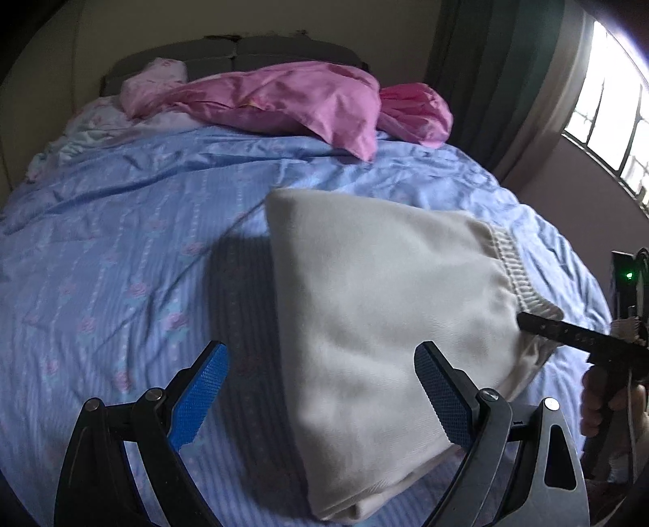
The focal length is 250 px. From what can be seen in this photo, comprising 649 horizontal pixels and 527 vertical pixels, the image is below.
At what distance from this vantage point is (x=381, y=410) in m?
0.127

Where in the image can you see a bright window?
(608, 122)

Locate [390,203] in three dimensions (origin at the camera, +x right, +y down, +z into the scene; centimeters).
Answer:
(6.4, -6.5, 21.5)

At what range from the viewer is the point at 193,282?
199 mm

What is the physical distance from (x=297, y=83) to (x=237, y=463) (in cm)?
58.7

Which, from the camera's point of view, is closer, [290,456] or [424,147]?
[290,456]

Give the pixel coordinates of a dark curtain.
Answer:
(486, 80)

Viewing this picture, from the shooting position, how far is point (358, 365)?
14.0 centimetres

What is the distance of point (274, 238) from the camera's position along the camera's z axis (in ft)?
0.613

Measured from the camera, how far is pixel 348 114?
0.419 metres

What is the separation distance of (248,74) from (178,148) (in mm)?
263

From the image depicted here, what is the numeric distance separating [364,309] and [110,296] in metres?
0.225

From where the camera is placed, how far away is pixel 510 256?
232mm

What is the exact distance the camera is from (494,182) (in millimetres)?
589

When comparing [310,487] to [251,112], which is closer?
[310,487]

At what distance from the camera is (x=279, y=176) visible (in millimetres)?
320

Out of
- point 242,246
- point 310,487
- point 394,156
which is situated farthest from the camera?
point 394,156

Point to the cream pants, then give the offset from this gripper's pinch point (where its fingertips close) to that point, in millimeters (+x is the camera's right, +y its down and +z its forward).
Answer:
(385, 324), offset (42, -3, 27)

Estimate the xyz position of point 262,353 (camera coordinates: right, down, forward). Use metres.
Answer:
(-0.043, 0.058, 0.174)

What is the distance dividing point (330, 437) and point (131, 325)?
0.176m

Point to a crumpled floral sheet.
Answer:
(101, 125)

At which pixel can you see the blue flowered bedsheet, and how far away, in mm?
(122, 244), 211 mm
